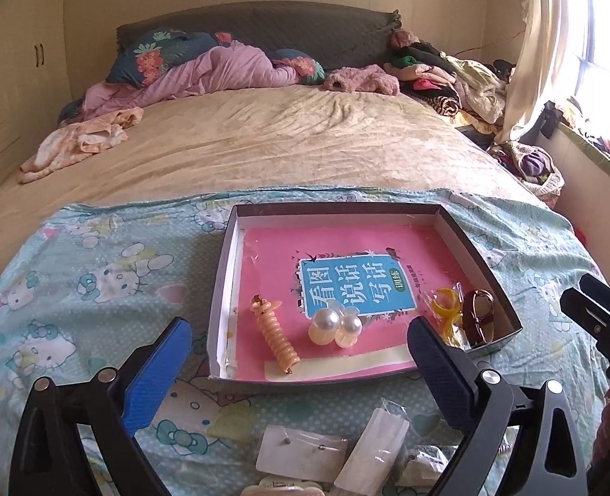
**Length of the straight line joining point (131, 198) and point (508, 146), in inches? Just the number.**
73.0

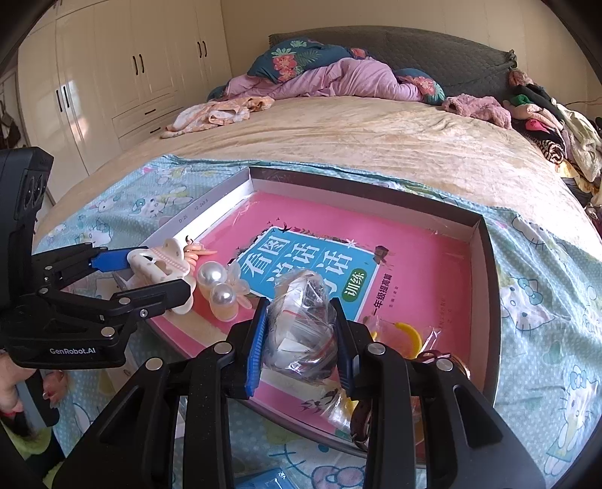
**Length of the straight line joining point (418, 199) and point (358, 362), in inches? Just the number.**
7.9

